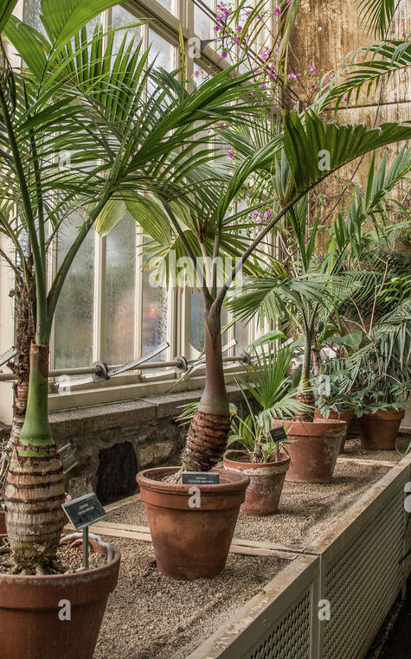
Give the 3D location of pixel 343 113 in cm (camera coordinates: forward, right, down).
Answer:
(546, 103, -163)

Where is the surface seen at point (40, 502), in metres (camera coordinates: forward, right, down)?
(1.22, -0.28, 0.29)

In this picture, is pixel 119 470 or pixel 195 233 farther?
pixel 119 470

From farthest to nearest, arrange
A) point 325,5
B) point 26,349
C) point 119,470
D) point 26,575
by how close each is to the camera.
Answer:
point 325,5 > point 119,470 > point 26,349 > point 26,575

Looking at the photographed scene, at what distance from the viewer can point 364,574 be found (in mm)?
2432

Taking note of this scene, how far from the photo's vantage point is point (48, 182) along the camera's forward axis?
157cm

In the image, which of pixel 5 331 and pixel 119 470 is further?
pixel 119 470

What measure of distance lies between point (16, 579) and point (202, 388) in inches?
108

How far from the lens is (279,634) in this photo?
162cm

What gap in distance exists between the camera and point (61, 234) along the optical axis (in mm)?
2767

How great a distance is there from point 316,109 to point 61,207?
652 mm

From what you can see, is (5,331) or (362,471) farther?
(362,471)

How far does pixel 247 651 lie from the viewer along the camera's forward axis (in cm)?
139

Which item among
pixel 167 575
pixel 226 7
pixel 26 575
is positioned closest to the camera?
pixel 26 575

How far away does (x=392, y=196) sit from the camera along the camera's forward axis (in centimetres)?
509

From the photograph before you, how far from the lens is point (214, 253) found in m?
1.89

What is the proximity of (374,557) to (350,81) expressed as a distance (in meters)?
1.61

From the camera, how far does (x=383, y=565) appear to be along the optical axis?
275 cm

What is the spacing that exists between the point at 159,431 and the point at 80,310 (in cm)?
67

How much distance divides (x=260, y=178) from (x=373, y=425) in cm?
199

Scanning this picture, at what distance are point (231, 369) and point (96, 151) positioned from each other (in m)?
2.73

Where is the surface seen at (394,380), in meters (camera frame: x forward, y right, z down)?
(4.15, 1.07, 0.29)

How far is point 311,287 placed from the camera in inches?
96.7
